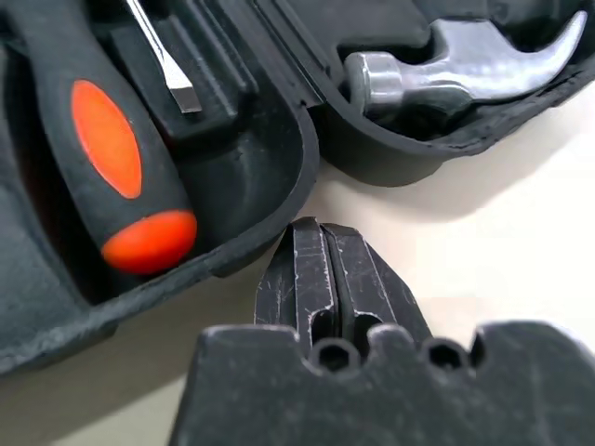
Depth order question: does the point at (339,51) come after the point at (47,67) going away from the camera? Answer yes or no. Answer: Yes
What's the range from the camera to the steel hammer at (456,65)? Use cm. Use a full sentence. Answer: The camera depth at the steel hammer at (456,65) is 12.5 centimetres.
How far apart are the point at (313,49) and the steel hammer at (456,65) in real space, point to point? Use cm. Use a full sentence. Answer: The distance separating the point at (313,49) and the steel hammer at (456,65) is roughly 5.0 centimetres.
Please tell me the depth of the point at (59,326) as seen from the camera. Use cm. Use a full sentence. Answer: From the lens, the point at (59,326) is about 7.3 centimetres away.
